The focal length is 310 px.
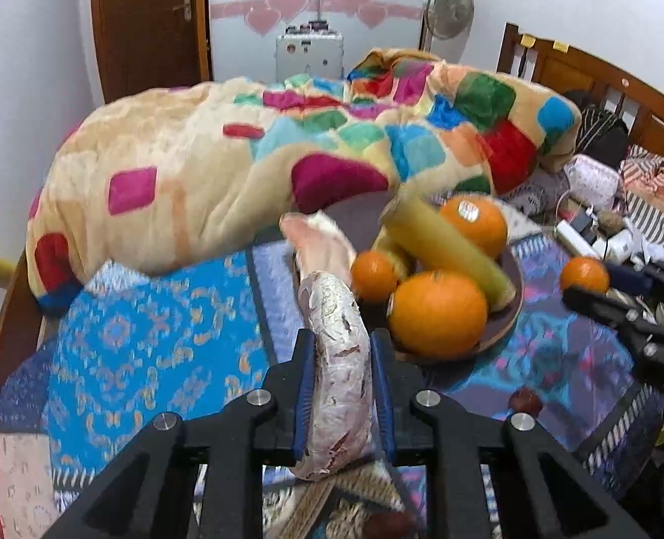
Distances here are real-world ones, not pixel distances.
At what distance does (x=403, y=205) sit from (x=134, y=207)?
405 millimetres

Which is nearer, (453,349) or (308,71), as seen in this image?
(453,349)

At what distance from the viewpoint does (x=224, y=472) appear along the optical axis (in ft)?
0.170

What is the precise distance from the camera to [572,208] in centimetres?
72.1

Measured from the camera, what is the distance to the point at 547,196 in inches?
24.35

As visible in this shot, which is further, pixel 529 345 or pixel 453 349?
pixel 529 345

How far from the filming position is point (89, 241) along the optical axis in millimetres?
408

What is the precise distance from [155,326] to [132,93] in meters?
2.597

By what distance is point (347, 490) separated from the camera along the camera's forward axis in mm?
145

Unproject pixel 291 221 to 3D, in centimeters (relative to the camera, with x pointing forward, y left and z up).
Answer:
(25.9, 3.4, 4.0)

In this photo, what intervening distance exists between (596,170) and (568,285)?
87.9 centimetres

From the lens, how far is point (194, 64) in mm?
1840

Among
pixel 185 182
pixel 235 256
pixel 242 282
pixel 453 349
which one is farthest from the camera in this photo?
pixel 185 182

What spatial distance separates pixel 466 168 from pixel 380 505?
0.551 m

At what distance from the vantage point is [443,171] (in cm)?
51.8

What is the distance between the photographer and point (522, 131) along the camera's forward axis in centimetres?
51.6

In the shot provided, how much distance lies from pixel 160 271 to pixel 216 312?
0.236 metres

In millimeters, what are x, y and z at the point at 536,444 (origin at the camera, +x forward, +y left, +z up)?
(53, -48, -42)

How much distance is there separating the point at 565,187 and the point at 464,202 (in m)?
0.679

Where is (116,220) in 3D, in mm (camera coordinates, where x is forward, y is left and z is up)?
(397, 338, 74)

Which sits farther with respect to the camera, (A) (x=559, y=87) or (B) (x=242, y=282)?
(A) (x=559, y=87)

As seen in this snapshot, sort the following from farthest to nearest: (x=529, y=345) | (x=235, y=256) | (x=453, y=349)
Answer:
1. (x=235, y=256)
2. (x=529, y=345)
3. (x=453, y=349)

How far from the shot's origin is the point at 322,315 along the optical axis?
0.116m
